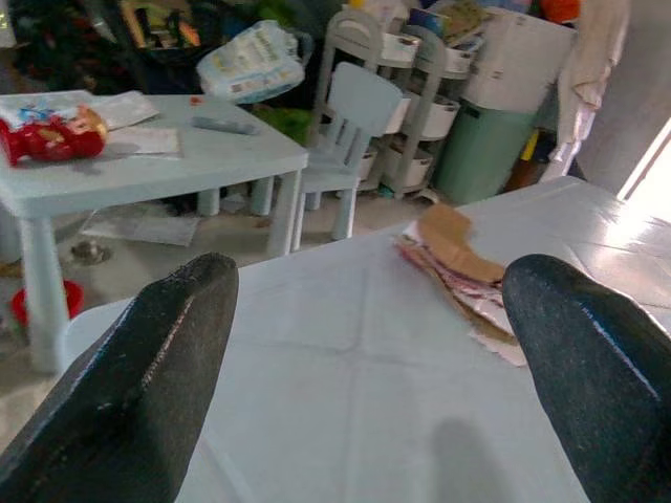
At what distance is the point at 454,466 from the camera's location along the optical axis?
18.3 centimetres

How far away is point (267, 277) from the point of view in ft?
0.86

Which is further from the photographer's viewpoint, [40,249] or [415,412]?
[40,249]

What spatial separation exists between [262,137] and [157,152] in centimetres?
30.8

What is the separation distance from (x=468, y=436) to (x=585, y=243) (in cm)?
32.9

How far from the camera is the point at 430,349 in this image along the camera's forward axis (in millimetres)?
243

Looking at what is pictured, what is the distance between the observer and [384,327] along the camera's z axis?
249 mm

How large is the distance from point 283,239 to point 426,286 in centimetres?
101.5

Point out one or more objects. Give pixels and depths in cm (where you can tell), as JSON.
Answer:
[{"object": "shelf trolley", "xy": [414, 63]}, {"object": "wrapper", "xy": [461, 267], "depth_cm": 32.8}]

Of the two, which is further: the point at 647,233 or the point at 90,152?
the point at 90,152

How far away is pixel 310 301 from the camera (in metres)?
0.25

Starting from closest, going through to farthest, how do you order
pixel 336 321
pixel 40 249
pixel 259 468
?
pixel 259 468 < pixel 336 321 < pixel 40 249

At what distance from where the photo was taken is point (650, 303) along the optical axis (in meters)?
0.37

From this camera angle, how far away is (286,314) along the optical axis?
0.24 m

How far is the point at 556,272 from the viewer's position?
0.284 ft

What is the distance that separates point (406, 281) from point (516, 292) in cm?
20.0

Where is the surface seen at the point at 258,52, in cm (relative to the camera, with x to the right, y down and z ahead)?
(-26.0, -69.1, 155.7)

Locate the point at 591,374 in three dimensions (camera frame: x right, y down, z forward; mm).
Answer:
(43, 22, 70)
